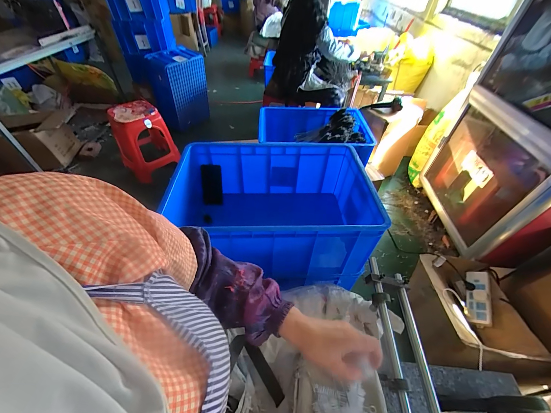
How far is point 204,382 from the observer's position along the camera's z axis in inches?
7.62

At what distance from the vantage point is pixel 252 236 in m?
0.607

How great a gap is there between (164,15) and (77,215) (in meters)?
2.730

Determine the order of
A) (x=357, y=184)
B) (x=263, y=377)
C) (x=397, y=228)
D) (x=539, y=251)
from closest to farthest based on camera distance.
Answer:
1. (x=263, y=377)
2. (x=357, y=184)
3. (x=539, y=251)
4. (x=397, y=228)

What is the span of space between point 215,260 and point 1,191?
255 millimetres

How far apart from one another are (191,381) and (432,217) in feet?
5.839

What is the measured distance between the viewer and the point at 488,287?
3.301ft

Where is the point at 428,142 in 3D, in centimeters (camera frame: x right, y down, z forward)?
(115.7, -48.7, 177.3)

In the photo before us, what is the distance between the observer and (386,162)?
185.3 cm

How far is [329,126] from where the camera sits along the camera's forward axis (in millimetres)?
1307

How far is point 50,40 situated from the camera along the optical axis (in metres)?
1.742

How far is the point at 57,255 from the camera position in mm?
164

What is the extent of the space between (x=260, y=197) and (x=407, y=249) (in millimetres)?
1039

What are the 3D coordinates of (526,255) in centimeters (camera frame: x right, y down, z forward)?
(112.4, 21.7, 104.7)

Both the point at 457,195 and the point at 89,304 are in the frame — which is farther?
the point at 457,195

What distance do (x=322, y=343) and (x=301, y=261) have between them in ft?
1.169

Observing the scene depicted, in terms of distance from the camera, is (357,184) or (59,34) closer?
(357,184)

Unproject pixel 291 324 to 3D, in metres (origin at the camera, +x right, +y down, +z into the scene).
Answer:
(0.024, 0.174, 0.344)

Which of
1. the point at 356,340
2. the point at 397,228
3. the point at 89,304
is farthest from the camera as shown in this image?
the point at 397,228

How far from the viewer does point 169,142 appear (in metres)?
1.889

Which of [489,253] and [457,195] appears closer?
[489,253]

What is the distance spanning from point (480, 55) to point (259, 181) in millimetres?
1982

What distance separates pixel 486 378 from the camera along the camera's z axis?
46.6 cm
